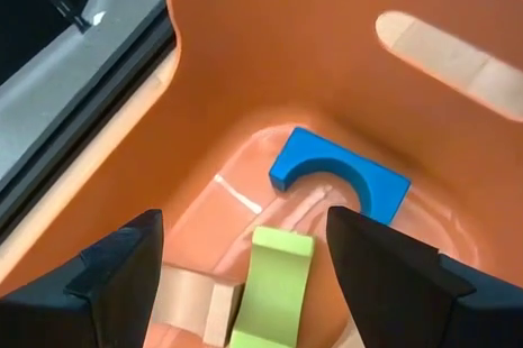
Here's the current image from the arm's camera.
tool tip to the blue block located at (310, 154) - 3.3 in
shift to point the jaws at the plain wooden arch block located at (198, 299) - 0.6 in to the left; 2.8 in down
the green block located at (263, 341) side relative to gripper (left/right) - Right
